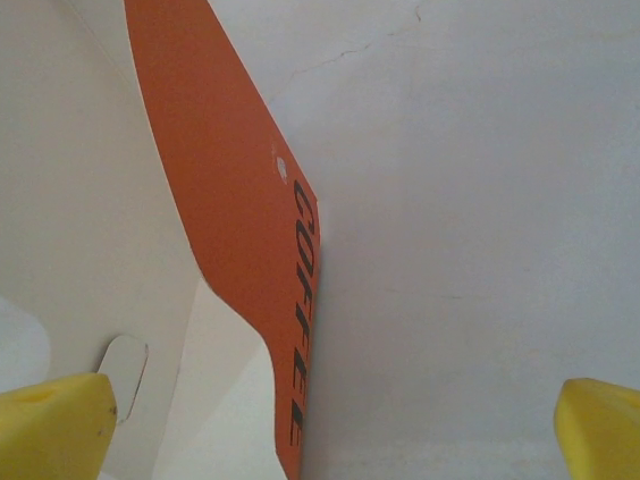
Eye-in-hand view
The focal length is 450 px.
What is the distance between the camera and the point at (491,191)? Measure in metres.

0.206 metres.

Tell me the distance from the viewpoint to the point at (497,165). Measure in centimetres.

21.6 centimetres.

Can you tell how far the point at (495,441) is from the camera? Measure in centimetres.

14.1 centimetres.

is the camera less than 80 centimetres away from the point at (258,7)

Yes.

